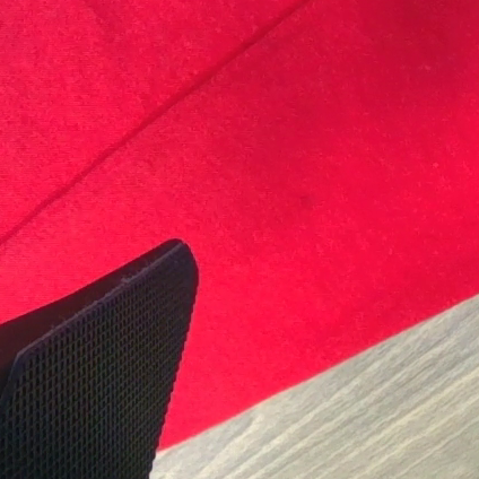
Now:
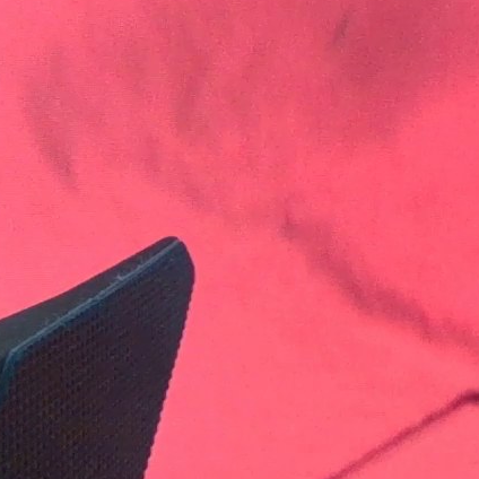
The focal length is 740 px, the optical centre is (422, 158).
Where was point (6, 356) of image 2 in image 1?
on the gripper
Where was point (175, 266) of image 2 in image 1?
on the gripper
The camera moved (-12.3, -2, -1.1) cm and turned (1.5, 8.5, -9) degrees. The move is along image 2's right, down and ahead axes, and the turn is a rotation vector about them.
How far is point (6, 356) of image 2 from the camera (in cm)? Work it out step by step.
Same point in image 1: it moves with the camera, so can't triangulate
Depth ≈ 8.7 cm
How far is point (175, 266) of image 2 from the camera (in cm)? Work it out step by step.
Same point in image 1: it moves with the camera, so can't triangulate
Depth ≈ 14.2 cm
